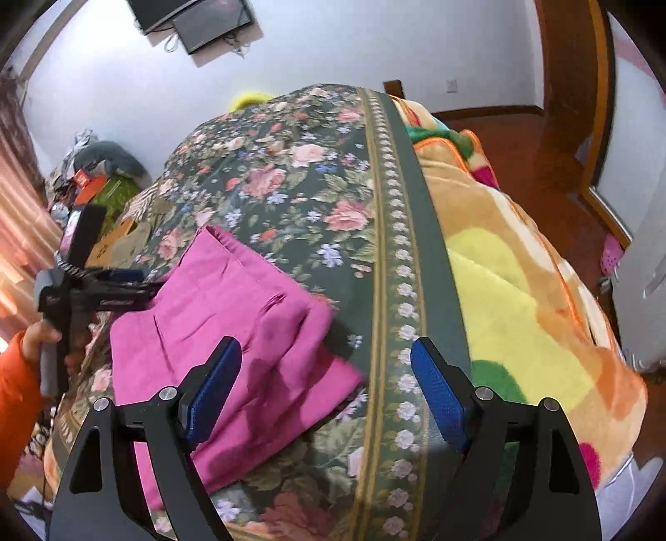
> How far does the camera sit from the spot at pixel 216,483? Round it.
About 4 inches.
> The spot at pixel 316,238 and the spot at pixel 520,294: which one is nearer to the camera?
The spot at pixel 520,294 is in front.
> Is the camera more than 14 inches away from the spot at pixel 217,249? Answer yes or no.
no
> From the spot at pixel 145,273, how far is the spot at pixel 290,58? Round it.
Best guess: 57 inches.
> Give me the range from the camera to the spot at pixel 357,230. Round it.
It's about 10 inches away.
